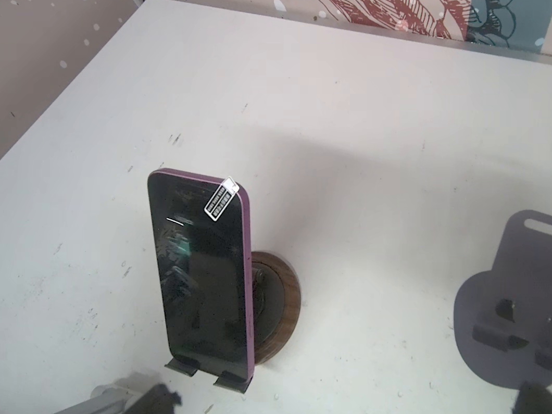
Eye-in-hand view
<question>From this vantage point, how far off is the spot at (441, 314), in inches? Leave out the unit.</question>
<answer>10.5</answer>
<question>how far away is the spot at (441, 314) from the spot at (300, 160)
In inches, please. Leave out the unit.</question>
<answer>8.0</answer>
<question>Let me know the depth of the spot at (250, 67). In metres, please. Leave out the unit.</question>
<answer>0.473</answer>
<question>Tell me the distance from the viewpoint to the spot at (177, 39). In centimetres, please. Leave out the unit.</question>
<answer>55.1</answer>
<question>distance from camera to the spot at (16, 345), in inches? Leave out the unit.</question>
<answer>15.7</answer>
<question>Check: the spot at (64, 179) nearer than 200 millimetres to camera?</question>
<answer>No</answer>
